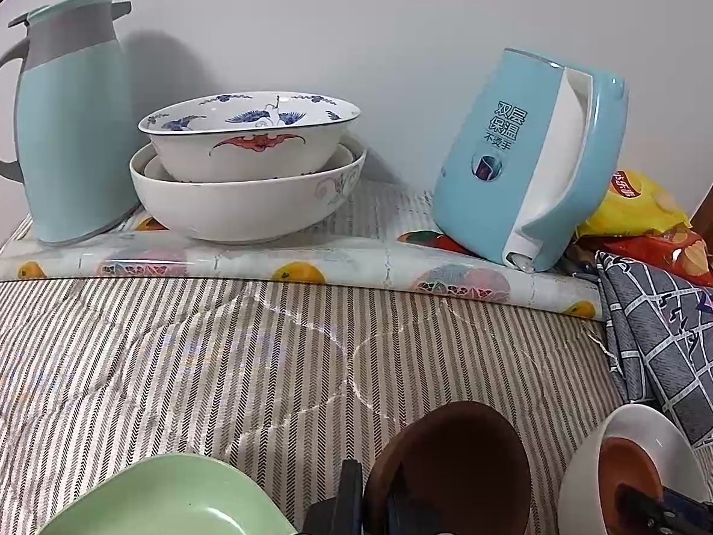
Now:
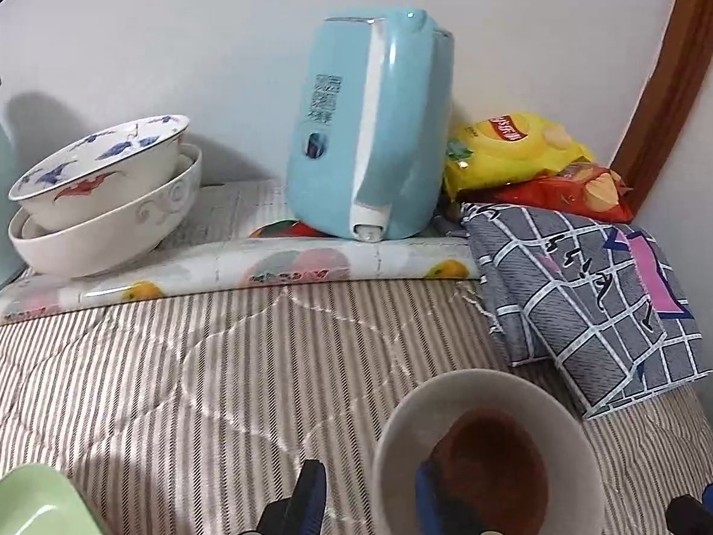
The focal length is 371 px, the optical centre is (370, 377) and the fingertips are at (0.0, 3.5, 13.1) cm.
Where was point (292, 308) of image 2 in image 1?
[456, 321]
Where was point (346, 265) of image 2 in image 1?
[508, 289]
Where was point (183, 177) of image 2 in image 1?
[359, 164]
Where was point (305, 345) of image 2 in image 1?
[473, 361]
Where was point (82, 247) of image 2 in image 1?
[238, 208]
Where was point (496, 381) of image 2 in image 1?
[653, 417]
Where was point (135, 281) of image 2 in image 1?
[293, 260]
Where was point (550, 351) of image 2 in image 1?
[662, 395]
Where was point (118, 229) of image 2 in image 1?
[288, 199]
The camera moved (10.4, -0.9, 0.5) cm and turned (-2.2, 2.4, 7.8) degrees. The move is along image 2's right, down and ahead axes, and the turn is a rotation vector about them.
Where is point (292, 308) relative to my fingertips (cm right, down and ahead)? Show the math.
Same point in image 1: (456, 321)
Lens distortion: small
Without the rotation = (456, 321) rotated by (2.2, -2.4, -7.8) degrees = (431, 297)
Disparity in x = 431 - 292 = 139 px
Pixels from centre = 431 - 370 = 61 px
Depth = (focal length * move right - pixels from centre * move ahead) / disparity = (371 * 10.4 - 61 * 0.5) / 139 = (3858.4 - 30.5) / 139 = 3827.9 / 139 = 27.5 cm
Right of the camera ≈ -5.9 cm
Down from the camera ≈ -5.3 cm
From the fingertips = (right, down, depth) - fingertips = (-5.9, -5.3, 27.5) - (0.0, 3.5, 13.1) = (-5.9, -8.8, 14.4) cm
Between the fingers? no
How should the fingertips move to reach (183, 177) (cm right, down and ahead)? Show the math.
Same point in image 1: (359, 164)
Lens distortion: too large to triangulate
Depth by eye ≈ 23.1 cm
Right of the camera ≈ -14.5 cm
Down from the camera ≈ -15.6 cm
From the fingertips = (right, down, depth) - fingertips = (-14.5, -15.6, 23.1) - (0.0, 3.5, 13.1) = (-14.5, -19.1, 10.0) cm
Between the fingers? no
